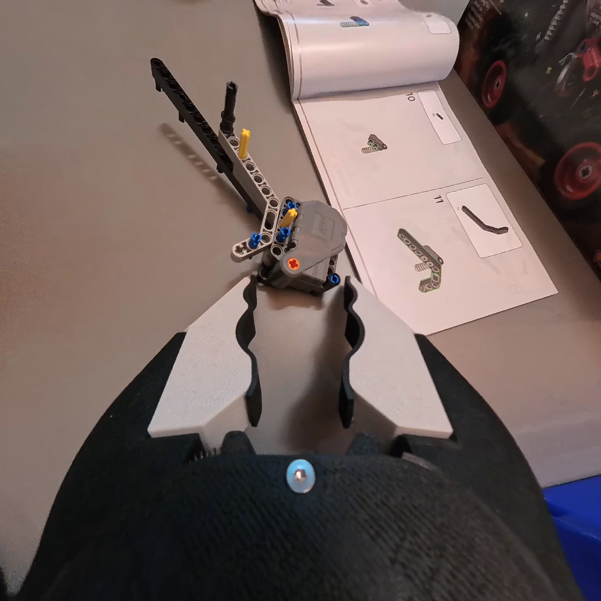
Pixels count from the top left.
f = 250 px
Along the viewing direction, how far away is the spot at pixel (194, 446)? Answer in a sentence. The distance between the lens and the spot at pixel (194, 446) is 2.3 in.
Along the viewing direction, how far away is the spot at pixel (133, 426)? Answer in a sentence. The distance between the lens and the spot at pixel (133, 426) is 2.4 in.
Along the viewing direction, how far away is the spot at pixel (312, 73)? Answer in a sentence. The distance between the lens and the spot at pixel (312, 73) is 7.1 in.
